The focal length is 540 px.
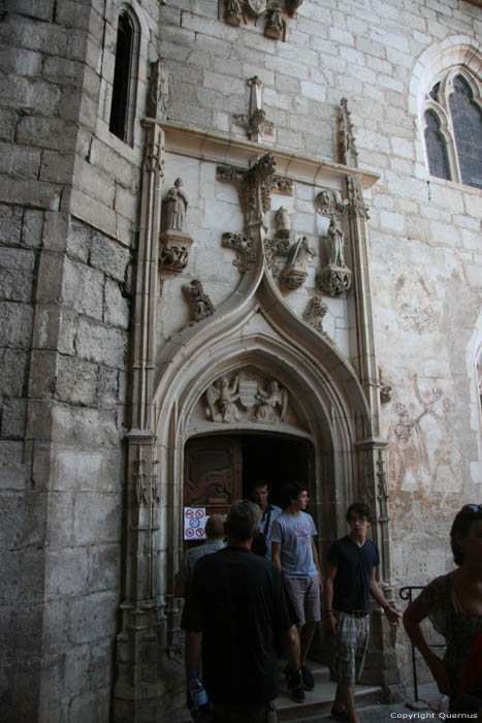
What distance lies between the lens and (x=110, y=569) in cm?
399

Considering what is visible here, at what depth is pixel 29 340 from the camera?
375 centimetres

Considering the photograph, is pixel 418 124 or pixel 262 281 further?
pixel 418 124

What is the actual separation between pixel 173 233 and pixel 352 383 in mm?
2252

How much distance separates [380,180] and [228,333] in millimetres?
2941

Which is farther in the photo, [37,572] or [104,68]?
[104,68]

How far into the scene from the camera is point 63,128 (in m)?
4.22

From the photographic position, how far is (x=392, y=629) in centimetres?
472

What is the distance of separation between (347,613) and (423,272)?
406 centimetres

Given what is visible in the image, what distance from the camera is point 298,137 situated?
6.02 metres

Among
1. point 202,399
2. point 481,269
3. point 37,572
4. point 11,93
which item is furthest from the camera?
point 481,269

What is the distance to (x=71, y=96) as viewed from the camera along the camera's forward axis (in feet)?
14.2

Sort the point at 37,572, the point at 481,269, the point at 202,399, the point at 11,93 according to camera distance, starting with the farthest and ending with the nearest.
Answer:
the point at 481,269
the point at 202,399
the point at 11,93
the point at 37,572

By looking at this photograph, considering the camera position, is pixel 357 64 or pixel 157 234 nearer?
pixel 157 234

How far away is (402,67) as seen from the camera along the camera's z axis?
6988mm

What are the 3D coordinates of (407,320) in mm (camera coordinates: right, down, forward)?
(1855, -455, 5992)

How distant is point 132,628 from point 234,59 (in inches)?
225

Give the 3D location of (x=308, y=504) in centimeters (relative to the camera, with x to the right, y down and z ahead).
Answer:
(67, 144, 540)

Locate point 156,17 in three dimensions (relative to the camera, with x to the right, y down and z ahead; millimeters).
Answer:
(-885, -3599, 5613)

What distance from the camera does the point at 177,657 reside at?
4.14 metres

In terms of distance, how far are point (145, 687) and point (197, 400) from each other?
2.28 meters

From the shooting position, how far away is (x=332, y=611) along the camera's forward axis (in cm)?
375

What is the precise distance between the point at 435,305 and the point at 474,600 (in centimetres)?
458
